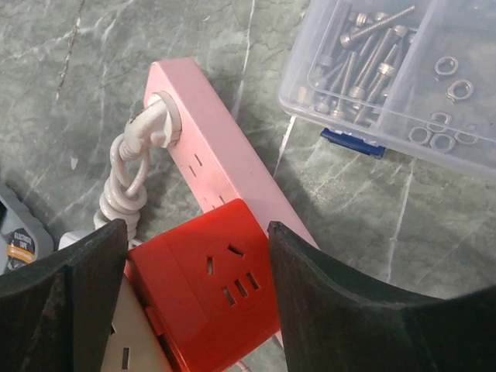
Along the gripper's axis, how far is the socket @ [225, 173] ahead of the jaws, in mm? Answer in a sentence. The socket @ [225, 173] lies ahead of the gripper tips, along the gripper axis, by 35 millimeters.
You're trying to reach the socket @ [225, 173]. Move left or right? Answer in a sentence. To grasp the socket @ [225, 173], the jaws have to slide right.
